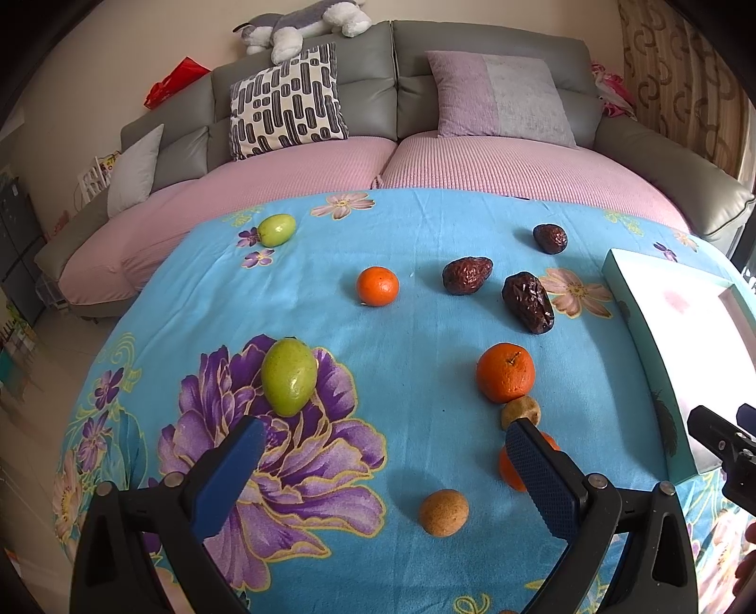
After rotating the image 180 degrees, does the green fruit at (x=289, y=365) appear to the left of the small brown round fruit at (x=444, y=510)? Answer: No.
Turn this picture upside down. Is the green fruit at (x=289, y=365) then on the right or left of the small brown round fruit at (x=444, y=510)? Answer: Right.
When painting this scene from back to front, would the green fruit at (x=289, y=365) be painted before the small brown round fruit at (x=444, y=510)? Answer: Yes.
